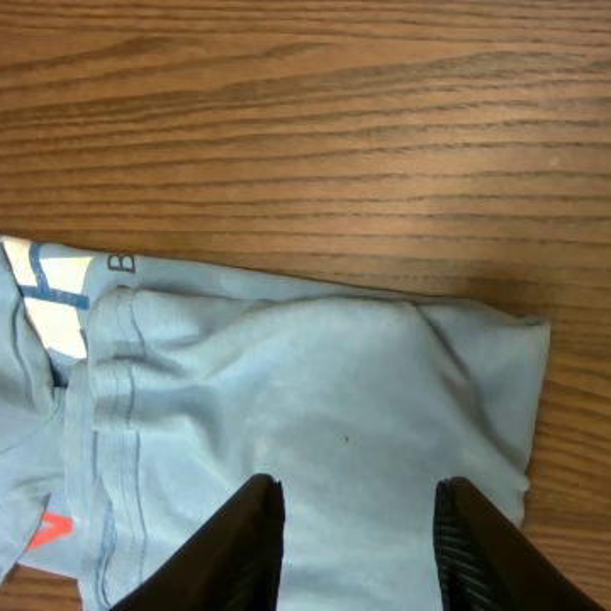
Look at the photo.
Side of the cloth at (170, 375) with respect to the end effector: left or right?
left
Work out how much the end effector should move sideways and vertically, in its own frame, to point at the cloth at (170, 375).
0.090 m left, 0.070 m down
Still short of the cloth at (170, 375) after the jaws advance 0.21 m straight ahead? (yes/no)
no
